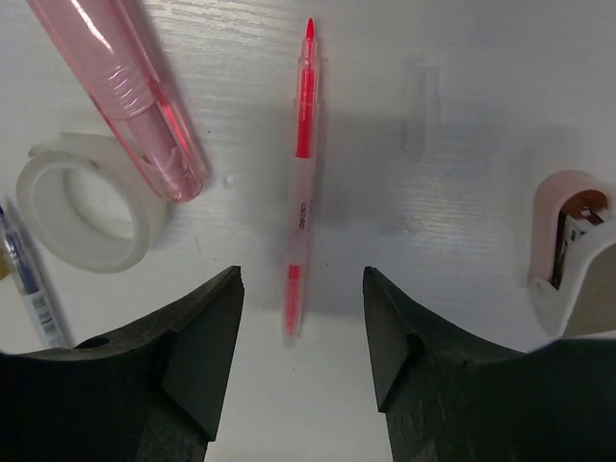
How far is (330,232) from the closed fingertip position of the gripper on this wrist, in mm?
27

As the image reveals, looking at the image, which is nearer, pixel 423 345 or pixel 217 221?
pixel 423 345

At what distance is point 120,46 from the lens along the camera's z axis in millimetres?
121

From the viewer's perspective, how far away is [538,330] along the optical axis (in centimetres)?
19.3

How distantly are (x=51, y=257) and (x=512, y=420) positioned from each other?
196 mm

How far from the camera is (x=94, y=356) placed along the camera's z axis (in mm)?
61

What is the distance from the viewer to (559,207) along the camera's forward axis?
14.1 cm

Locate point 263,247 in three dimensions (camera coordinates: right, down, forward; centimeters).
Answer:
(-2.4, 0.9, 17.0)

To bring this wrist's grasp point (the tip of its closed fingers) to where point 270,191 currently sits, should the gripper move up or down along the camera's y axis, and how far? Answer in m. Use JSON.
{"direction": "up", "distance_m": 0.034}

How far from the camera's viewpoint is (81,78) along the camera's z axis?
12.6 cm

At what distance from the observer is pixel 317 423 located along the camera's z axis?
232 mm

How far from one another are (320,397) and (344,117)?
0.161 m

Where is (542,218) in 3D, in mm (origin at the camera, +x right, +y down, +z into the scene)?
(92, -4, 153)

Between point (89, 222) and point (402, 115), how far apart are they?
139 mm

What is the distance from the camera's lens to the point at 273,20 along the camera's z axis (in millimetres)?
126

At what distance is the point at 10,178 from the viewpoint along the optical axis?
155 mm

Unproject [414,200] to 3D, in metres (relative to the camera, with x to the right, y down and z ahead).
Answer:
(0.041, -0.012, 0.158)

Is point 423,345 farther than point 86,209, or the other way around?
point 86,209

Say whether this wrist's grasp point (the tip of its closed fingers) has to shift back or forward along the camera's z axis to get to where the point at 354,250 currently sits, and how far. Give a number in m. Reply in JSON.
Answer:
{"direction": "forward", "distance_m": 0.021}

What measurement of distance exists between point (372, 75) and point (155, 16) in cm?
7.7

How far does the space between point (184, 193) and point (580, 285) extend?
0.151 metres

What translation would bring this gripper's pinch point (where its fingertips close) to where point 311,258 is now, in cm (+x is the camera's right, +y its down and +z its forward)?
(0.4, -0.5, 2.4)

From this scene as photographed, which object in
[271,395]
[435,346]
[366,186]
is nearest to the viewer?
[435,346]

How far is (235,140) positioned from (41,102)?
73mm

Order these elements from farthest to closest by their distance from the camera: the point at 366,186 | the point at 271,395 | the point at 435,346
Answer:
the point at 271,395, the point at 366,186, the point at 435,346

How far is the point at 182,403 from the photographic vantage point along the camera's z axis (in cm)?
8.4
